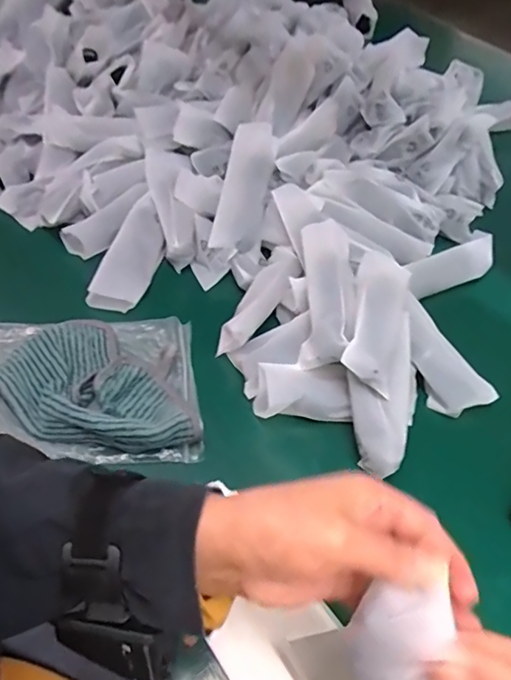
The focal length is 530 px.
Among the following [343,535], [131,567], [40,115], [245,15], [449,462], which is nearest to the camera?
[343,535]

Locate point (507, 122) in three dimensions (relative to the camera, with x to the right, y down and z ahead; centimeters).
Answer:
(36.0, -31.0, 75.7)

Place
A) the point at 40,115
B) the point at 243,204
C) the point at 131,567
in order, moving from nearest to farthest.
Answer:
1. the point at 131,567
2. the point at 243,204
3. the point at 40,115

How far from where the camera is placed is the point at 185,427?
0.440 meters

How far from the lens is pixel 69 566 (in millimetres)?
277

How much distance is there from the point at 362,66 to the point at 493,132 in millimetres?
213

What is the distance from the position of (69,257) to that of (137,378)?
0.205 metres

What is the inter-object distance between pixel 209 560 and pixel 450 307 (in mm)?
408

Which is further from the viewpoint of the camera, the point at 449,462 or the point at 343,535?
the point at 449,462

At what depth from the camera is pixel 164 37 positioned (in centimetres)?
67.1

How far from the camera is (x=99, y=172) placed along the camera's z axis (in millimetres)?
594

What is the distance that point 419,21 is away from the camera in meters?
1.017

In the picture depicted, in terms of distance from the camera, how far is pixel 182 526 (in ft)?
0.882

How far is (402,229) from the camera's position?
60.6cm

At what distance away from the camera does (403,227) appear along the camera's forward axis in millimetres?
605

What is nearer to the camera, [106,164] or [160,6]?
[106,164]

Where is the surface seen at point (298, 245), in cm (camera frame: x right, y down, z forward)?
(4.4, -9.7, 54.4)

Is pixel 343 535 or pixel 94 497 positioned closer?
pixel 343 535

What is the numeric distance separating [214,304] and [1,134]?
342mm

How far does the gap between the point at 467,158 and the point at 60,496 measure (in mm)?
616

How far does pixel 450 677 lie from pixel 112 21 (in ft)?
2.273

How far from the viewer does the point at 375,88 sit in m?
0.682

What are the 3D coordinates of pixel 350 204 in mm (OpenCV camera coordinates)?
(103, -148, 578)
